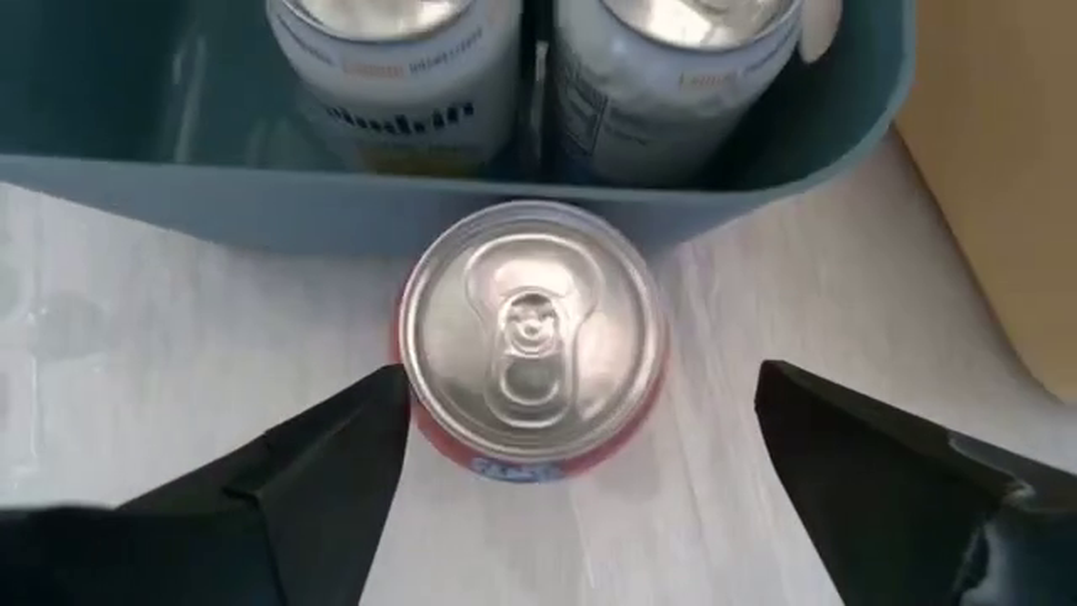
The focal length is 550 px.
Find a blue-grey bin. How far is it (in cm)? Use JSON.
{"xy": [147, 83], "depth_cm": 22.8}
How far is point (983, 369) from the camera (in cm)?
24.5
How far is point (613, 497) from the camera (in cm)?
23.4
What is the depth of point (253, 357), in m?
0.243
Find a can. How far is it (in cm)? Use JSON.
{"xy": [532, 320], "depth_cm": 11.9}
